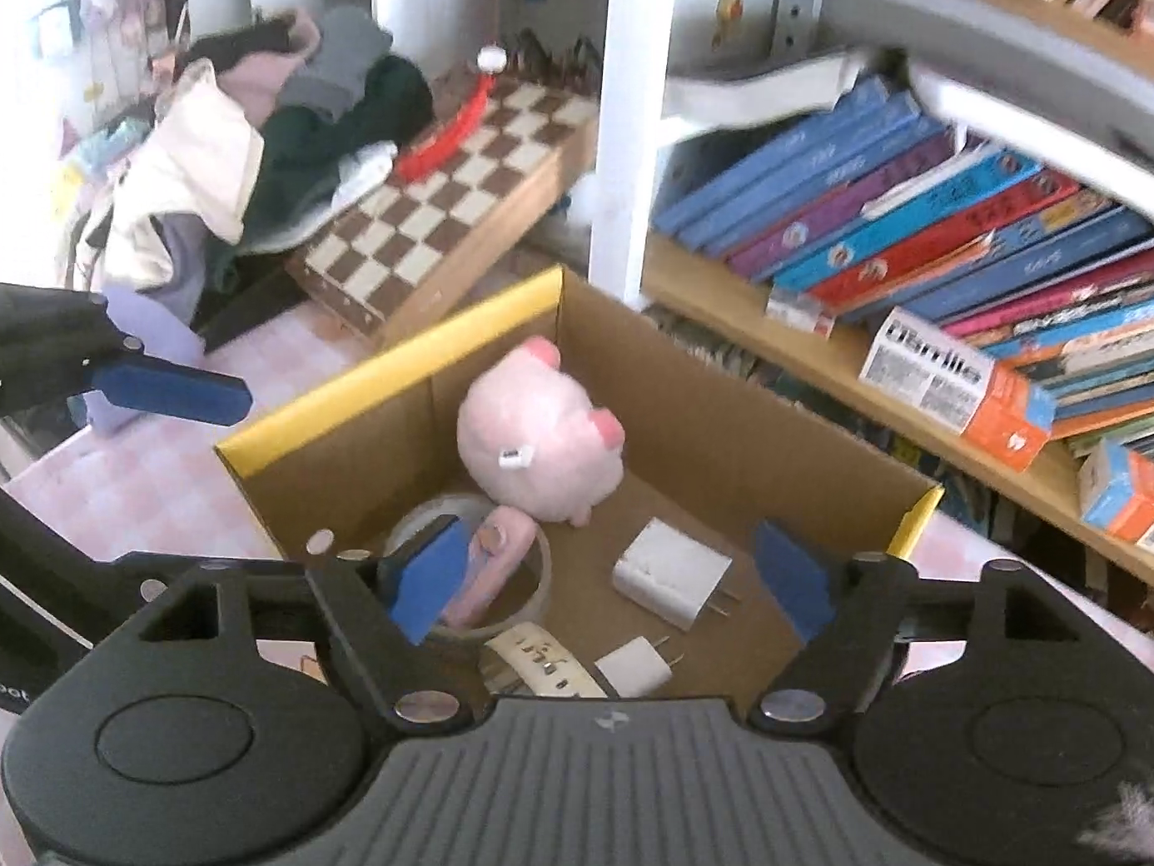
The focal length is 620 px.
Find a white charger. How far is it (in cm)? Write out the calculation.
Location: (672, 574)
Edge pixels: (647, 611), (688, 536)
Size in pixels = sqrt((688 - 647)^2 + (611 - 536)^2) = 85 px
Actual size: about 4.5 cm
Distance = focal length * actual size / size in pixels = 620 * 4.5 / 85 = 32.8 cm
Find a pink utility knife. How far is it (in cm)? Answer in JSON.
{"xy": [497, 565], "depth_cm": 28.8}
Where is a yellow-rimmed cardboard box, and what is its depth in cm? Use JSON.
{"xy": [397, 357], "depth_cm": 28.6}
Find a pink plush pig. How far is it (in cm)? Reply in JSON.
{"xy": [539, 449], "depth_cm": 27.8}
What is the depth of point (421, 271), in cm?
43.0
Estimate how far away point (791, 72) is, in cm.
36.1
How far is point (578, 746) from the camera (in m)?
0.048
